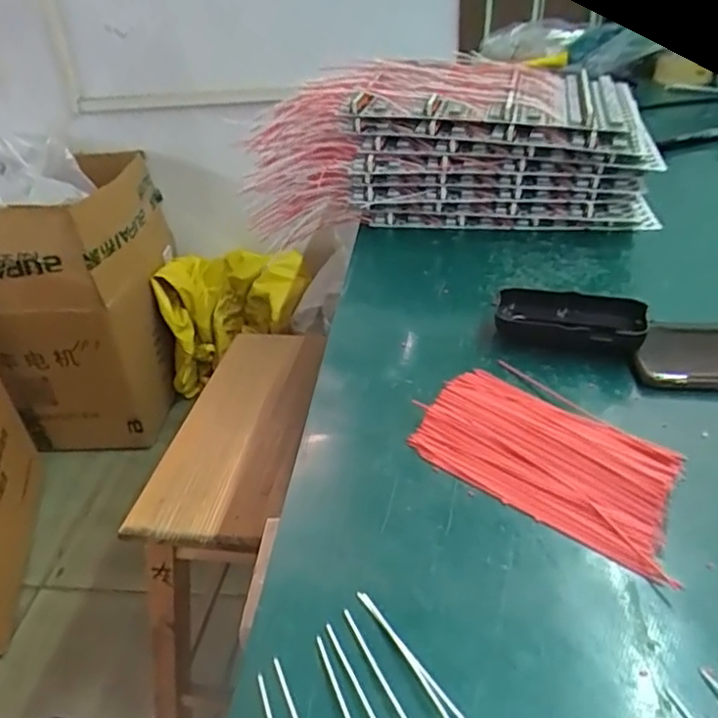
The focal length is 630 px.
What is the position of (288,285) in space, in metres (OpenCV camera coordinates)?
(-0.155, -0.161, 1.370)

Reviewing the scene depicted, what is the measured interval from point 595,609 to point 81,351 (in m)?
1.184

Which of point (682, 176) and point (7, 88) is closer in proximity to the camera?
point (682, 176)

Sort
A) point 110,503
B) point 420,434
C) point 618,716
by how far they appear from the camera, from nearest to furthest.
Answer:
1. point 618,716
2. point 420,434
3. point 110,503

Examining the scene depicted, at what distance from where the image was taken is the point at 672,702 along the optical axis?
0.853 ft

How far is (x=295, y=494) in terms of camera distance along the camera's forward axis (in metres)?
0.369

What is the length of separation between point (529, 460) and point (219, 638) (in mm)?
899

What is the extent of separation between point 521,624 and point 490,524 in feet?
0.191

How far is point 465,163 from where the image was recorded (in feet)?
1.963

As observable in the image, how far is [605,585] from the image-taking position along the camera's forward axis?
0.304 m

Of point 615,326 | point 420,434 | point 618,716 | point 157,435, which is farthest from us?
point 157,435

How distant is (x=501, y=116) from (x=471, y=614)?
45.2cm

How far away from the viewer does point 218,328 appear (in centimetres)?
141.3

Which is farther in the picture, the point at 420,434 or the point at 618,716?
the point at 420,434

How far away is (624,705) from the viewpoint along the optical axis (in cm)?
26.0

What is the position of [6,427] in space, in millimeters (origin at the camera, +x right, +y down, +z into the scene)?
(-675, 132, 1199)

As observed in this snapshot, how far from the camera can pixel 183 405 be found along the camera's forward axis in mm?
1506

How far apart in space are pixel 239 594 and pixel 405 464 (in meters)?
0.821

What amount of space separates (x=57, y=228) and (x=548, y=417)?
106.3cm

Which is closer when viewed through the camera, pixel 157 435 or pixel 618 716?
pixel 618 716

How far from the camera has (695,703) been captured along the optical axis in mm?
258

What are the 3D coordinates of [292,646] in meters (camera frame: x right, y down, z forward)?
(-0.030, 0.129, 0.281)

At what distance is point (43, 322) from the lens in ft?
4.028
